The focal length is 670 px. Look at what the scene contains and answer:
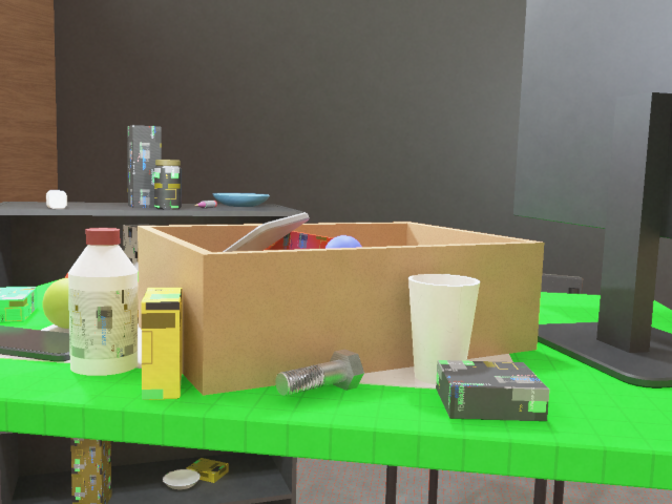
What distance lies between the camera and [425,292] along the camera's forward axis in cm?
59.5

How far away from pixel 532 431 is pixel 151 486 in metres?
1.53

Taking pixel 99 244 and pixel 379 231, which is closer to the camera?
pixel 99 244

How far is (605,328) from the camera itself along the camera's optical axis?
0.74 m

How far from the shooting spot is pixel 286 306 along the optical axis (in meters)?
0.59

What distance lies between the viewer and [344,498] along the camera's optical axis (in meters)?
2.31

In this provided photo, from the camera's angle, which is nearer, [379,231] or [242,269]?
[242,269]

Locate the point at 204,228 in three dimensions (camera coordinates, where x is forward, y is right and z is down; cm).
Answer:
(80.1, -15.8, -2.8)

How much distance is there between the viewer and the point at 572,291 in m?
1.87

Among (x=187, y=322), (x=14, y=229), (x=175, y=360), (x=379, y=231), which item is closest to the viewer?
(x=175, y=360)

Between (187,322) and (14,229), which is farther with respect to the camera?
(14,229)

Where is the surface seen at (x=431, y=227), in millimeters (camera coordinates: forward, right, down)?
(889, 127, -33)

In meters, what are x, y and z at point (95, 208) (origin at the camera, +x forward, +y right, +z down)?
(1.589, -0.575, -0.104)

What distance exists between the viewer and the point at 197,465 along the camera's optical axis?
1878mm

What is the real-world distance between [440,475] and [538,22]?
1969 millimetres

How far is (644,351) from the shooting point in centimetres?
70.9

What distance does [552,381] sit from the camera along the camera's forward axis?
63.2 cm

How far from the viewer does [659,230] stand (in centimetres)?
69.5

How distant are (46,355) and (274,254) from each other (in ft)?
0.84

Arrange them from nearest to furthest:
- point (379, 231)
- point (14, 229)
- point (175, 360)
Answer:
point (175, 360)
point (379, 231)
point (14, 229)

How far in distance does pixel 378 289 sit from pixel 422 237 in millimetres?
291

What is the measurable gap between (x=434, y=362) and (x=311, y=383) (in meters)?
0.12

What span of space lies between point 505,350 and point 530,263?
0.321 feet
